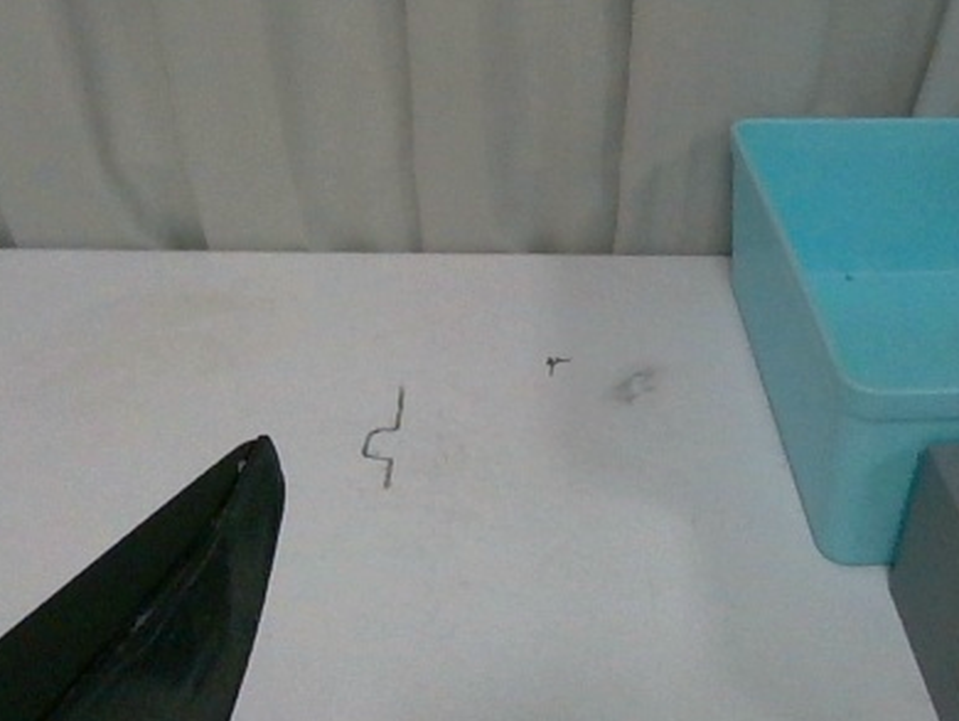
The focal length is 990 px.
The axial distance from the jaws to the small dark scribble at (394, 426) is 30.0 cm.
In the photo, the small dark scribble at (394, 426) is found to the left of the gripper.
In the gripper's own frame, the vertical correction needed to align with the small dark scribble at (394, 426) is 25.4 cm down.
